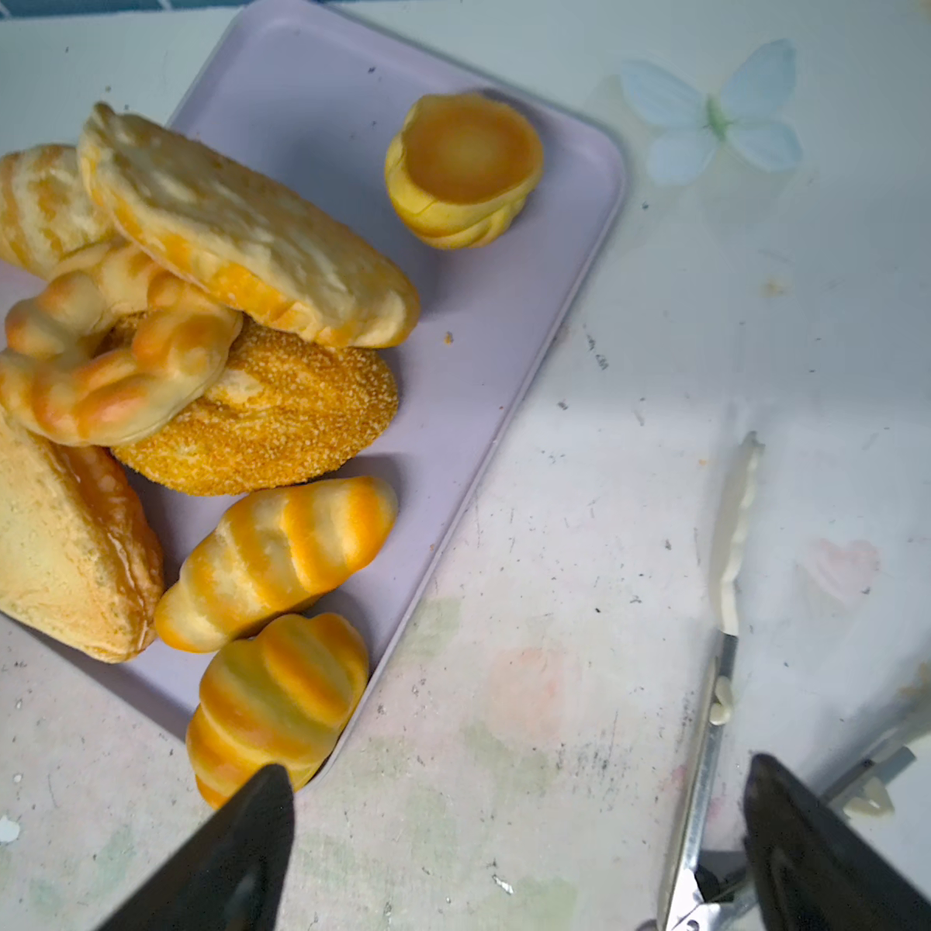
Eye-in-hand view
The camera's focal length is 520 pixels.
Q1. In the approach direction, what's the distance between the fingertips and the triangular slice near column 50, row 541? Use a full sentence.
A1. The along-axis distance from the fingertips to the triangular slice near column 50, row 541 works out to 0.154 m.

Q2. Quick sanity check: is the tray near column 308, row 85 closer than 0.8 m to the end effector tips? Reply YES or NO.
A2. YES

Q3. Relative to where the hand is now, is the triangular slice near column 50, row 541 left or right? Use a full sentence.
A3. Relative to the end effector, the triangular slice near column 50, row 541 falls on the left.

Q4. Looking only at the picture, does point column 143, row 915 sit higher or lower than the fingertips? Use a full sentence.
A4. Point column 143, row 915 is lower in the picture.

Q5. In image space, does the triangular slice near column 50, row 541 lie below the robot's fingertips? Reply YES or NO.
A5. NO.

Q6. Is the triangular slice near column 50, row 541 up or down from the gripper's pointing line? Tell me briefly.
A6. Go down.

